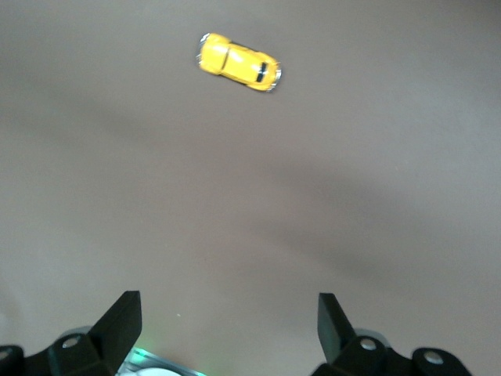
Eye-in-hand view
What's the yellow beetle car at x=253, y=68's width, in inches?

1.7

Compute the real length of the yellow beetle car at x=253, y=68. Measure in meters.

0.112

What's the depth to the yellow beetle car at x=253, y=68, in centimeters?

38.3

